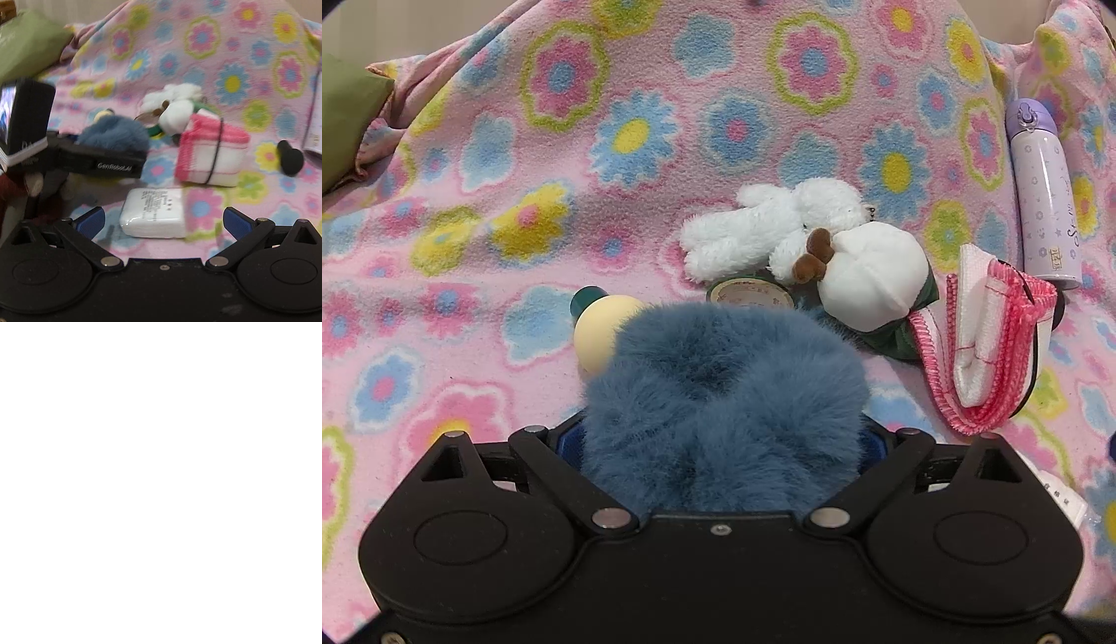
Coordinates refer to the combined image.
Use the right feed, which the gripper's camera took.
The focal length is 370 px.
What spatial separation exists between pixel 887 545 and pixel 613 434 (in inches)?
2.98

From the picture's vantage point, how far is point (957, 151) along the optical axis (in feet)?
0.753

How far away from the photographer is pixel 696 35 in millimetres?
197

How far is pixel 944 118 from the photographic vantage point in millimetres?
220

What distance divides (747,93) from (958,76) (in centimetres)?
18.8

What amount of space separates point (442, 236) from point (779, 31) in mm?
272

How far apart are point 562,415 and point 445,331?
9.6 cm

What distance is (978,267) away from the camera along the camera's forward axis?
0.430ft

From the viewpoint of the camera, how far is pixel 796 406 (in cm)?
10.4

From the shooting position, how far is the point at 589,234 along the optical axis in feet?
0.713

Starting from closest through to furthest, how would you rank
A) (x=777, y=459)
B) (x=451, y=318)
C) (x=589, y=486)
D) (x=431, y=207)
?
(x=589, y=486) → (x=777, y=459) → (x=451, y=318) → (x=431, y=207)

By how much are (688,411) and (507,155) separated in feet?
0.774

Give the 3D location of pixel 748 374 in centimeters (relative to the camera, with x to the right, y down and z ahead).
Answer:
(0.8, 1.6, 11.5)

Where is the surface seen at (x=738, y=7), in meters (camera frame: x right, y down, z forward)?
(0.012, -0.223, 0.188)

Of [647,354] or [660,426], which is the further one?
[647,354]

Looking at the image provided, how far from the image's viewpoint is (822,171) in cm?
23.2

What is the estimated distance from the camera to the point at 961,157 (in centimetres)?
23.1

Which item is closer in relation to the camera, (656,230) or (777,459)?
(777,459)

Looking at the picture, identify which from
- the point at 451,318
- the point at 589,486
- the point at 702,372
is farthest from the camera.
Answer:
the point at 451,318

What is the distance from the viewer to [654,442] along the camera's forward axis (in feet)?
0.309

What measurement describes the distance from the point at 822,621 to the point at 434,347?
0.210 meters

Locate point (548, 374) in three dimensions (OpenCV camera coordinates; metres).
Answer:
(-0.082, 0.024, 0.160)

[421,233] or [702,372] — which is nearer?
[702,372]
